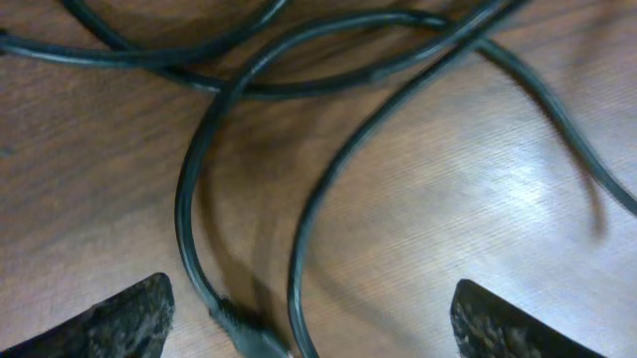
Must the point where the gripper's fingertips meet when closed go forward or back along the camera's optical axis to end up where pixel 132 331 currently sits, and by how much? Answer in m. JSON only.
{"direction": "back", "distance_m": 0.022}

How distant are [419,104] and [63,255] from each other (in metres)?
0.157

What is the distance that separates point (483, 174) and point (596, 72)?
2.84 inches

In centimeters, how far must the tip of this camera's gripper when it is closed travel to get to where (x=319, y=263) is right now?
4.9

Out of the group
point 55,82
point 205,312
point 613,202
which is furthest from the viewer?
point 613,202

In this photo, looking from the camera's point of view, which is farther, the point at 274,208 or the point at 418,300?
the point at 418,300

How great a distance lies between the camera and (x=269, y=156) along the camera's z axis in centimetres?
13.2

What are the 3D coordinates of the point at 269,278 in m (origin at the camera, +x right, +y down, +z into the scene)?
(-0.022, 0.044, 0.142)

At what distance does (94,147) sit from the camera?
0.121 m

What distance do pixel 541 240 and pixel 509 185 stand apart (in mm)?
37

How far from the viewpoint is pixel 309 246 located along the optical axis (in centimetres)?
14.2

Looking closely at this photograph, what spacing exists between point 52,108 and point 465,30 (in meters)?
0.162

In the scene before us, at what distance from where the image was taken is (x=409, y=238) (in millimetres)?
149

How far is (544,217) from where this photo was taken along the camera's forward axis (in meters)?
0.160

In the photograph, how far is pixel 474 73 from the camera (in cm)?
14.0

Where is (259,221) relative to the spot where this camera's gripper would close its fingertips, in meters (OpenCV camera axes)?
(-0.024, -0.016, 0.041)

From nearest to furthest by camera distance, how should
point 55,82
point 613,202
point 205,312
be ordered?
point 55,82 → point 205,312 → point 613,202

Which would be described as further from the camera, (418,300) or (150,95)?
(418,300)

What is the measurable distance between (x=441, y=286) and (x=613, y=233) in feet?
0.325

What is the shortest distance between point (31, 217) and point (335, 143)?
0.396 ft

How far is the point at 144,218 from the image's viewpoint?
12.8cm

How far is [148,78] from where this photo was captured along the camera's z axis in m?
0.120

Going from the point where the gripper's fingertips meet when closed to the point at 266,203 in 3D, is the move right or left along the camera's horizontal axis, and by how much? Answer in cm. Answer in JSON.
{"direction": "left", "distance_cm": 2.1}

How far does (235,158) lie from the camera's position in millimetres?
130

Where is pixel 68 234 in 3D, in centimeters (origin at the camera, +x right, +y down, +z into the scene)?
(-9.8, 2.1, 12.4)

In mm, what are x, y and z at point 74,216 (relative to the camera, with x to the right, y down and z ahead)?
(-95, 14, 124)
